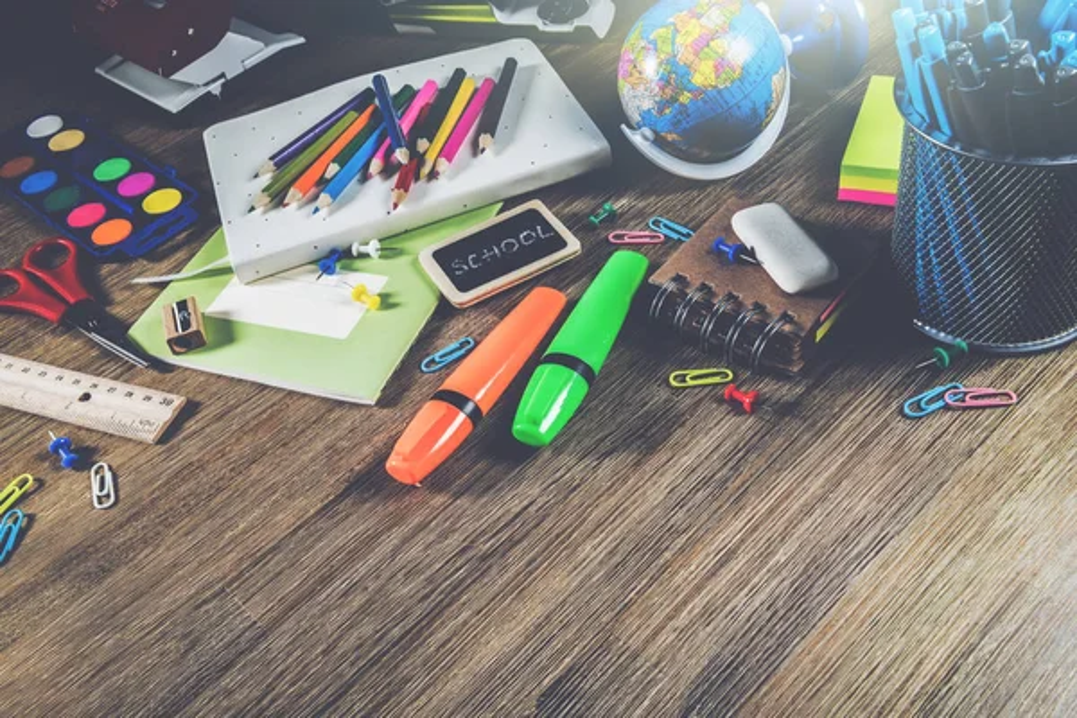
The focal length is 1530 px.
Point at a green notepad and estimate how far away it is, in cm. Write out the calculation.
Location: (309, 349)
Opposite edges: (144, 349), (438, 298)
Apparent span = √((438 − 144)² + (349 − 298)²) = 298 px
Real span ≈ 16.3 cm
Distance = focal length × real span ÷ apparent span = 1530 × 16.3 ÷ 298 = 83.7 cm
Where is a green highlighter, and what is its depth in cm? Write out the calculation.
Location: (578, 350)
Opposite edges: (526, 444), (636, 252)
Apparent span = √((636 − 526)² + (444 − 252)²) = 221 px
Real span ≈ 11.4 cm
Distance = focal length × real span ÷ apparent span = 1530 × 11.4 ÷ 221 = 78.9 cm
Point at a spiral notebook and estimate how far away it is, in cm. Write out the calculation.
Location: (751, 300)
Opposite edges: (643, 300), (848, 300)
Apparent span = 848 − 643 = 205 px
Real span ≈ 10.6 cm
Distance = focal length × real span ÷ apparent span = 1530 × 10.6 ÷ 205 = 79.1 cm
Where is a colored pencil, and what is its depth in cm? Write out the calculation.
Location: (315, 133)
Opposite edges: (259, 175), (372, 90)
Apparent span = √((372 − 259)² + (175 − 90)²) = 141 px
Real span ≈ 8.5 cm
Distance = focal length × real span ÷ apparent span = 1530 × 8.5 ÷ 141 = 92.2 cm
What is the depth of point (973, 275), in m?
0.746
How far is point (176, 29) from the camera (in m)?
0.986
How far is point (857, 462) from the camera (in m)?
0.748
